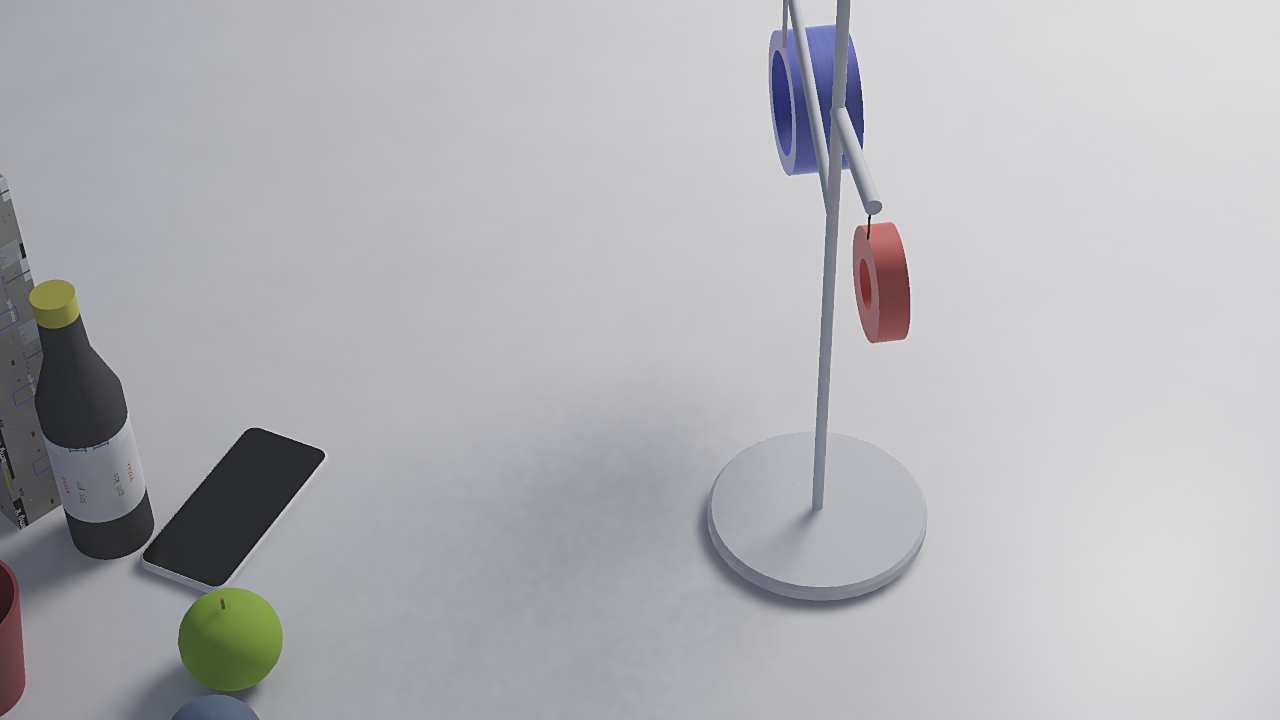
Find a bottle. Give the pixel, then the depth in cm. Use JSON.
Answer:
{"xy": [87, 432], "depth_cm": 157.7}

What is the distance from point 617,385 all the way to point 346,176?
352mm

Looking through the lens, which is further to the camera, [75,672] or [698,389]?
[698,389]

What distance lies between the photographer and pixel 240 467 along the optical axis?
1719 mm

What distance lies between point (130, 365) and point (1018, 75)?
32.49 inches

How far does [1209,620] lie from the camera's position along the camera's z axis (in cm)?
160.7

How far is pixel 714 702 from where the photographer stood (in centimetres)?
156.2

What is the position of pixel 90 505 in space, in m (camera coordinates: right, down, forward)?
(-0.388, 0.103, 1.626)

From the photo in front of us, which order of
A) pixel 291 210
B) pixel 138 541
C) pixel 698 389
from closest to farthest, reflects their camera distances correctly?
pixel 138 541 < pixel 698 389 < pixel 291 210

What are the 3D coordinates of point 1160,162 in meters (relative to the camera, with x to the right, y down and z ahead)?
(0.446, -0.169, 1.974)

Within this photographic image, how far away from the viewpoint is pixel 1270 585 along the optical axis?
1.629 m

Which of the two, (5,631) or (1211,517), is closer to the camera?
(5,631)

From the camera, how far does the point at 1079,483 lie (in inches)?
67.06

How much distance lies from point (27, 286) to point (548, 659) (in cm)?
43.9

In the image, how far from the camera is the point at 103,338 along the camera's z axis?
183.6 centimetres

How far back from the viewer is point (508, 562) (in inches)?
65.23

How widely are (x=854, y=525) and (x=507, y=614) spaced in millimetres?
258

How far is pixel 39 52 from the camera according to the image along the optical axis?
211.9 centimetres
